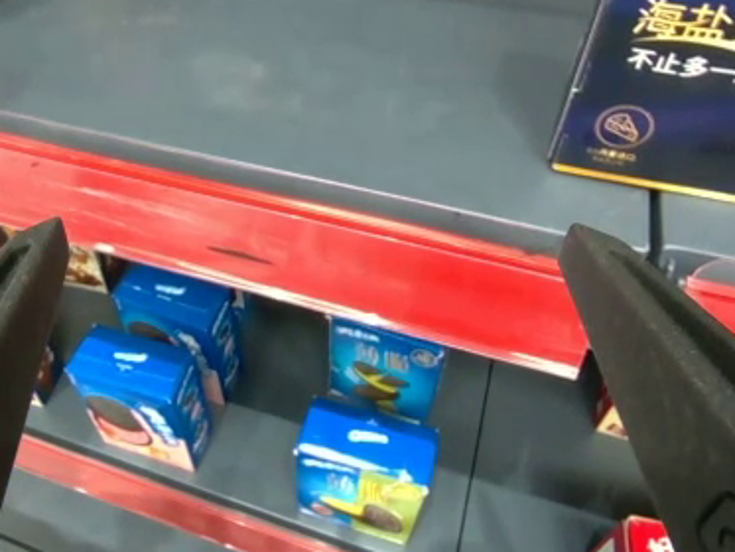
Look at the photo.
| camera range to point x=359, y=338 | 55.4 centimetres |
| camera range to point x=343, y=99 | 27.3 centimetres |
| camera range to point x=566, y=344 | 23.6 centimetres |
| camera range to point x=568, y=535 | 59.7 centimetres |
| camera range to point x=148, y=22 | 30.9 centimetres |
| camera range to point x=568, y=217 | 23.5 centimetres |
